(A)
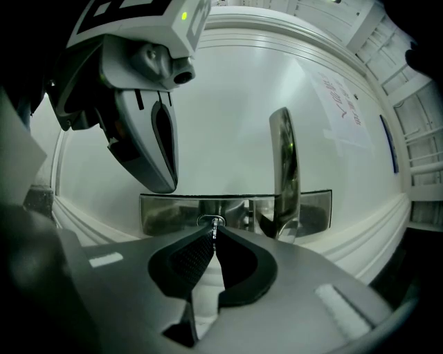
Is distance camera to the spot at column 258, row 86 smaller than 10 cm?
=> no
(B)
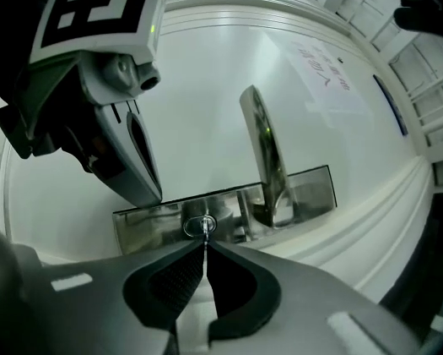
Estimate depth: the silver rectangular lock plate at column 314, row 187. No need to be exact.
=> about 16 cm
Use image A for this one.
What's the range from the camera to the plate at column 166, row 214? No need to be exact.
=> about 14 cm
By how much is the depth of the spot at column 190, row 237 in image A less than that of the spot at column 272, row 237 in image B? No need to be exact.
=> 7 cm
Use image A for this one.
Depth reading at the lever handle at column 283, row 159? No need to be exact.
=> about 8 cm
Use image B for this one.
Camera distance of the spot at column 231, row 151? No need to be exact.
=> about 17 cm
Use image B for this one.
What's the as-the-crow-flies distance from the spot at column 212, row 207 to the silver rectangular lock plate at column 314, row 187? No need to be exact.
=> about 15 cm
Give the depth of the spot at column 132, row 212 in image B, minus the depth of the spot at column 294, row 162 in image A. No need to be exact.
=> 7 cm
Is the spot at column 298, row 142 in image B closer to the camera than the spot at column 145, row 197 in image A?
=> no
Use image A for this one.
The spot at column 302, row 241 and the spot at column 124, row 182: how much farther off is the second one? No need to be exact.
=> about 3 cm
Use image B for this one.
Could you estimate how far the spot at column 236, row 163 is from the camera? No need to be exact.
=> about 17 cm
